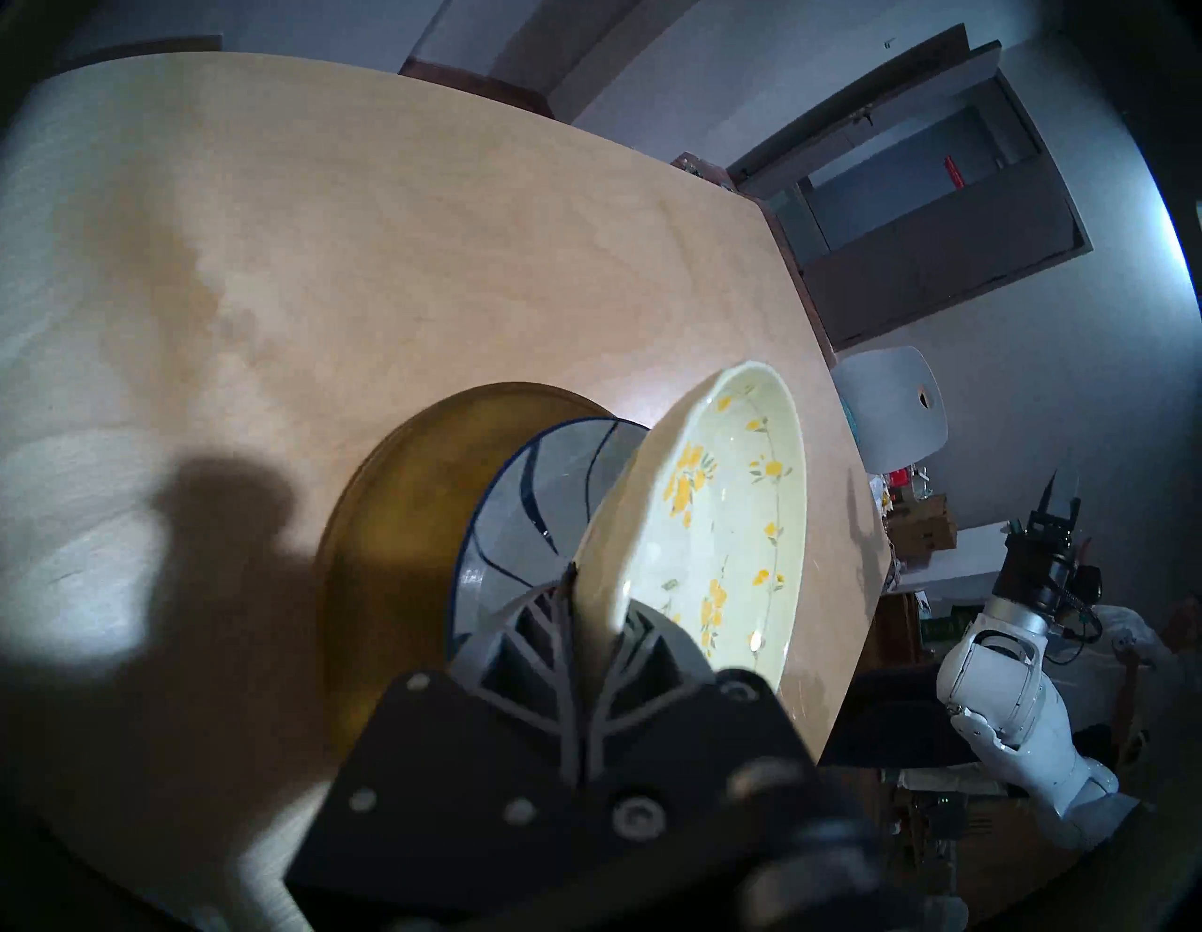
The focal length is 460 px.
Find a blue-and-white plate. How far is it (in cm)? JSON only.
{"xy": [536, 509], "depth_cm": 22.1}
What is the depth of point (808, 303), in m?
3.687
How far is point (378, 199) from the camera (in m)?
0.215
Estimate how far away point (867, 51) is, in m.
2.085
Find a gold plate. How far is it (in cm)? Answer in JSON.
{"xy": [402, 512], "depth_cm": 17.0}
